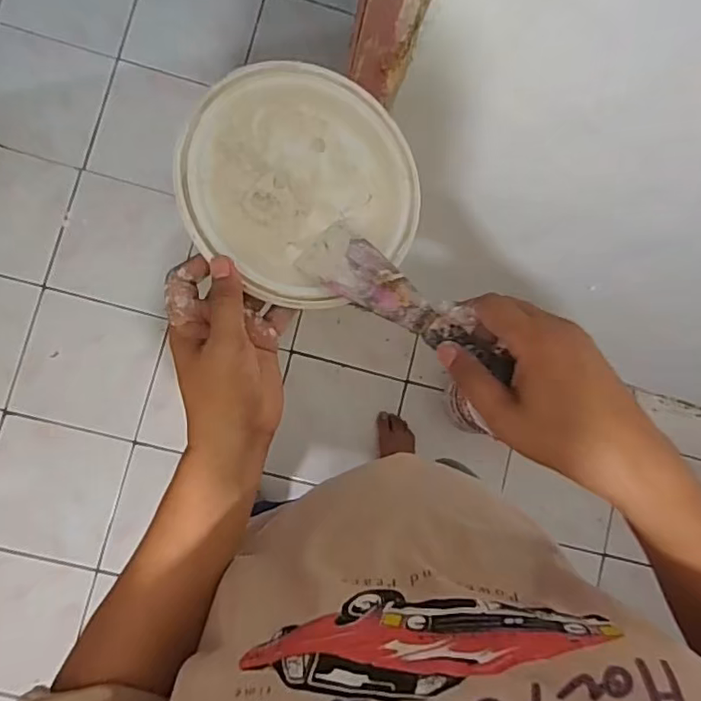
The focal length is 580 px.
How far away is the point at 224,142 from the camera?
1.351ft

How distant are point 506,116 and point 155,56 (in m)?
1.304

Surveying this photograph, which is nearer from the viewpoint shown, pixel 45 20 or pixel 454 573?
pixel 454 573

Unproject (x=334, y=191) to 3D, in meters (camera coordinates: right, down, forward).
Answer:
(-0.013, -0.120, 0.440)

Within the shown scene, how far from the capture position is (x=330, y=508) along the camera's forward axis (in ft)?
1.430

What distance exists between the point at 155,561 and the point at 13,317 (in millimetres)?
1229

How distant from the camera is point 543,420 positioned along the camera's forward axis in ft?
1.071

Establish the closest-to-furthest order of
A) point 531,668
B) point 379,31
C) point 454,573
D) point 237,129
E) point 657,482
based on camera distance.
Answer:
point 531,668, point 657,482, point 454,573, point 237,129, point 379,31

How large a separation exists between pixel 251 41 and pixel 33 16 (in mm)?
551

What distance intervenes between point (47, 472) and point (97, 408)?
0.192 metres

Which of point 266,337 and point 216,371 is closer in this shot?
point 216,371

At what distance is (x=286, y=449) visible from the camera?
1388mm

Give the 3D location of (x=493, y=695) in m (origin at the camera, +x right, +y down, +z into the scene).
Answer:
(0.064, 0.154, 0.259)

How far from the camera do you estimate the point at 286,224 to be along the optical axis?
1.364 feet

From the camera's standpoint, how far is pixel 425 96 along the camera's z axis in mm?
513

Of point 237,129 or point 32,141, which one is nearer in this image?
point 237,129

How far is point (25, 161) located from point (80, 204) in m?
0.161

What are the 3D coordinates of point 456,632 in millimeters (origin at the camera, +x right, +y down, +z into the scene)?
(56, 148, 305)

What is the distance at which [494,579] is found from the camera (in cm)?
35.8

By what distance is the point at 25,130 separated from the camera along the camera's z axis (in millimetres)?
1437

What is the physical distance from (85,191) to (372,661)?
144.7 cm

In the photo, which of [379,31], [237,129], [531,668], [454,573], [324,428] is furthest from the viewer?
[324,428]

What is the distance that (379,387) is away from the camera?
145.5 centimetres
